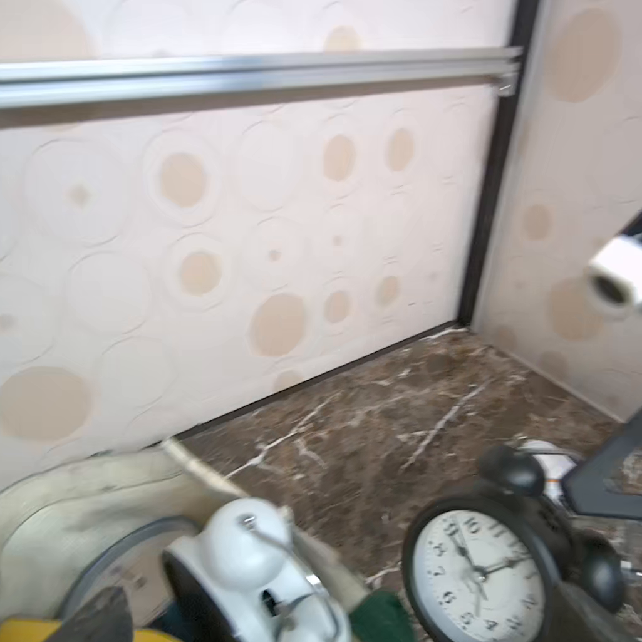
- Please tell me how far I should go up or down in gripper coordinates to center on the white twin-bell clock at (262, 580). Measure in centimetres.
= 11.0 down
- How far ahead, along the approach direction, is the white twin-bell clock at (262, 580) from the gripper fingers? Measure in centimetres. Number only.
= 9.3
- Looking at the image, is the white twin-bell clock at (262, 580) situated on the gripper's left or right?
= left
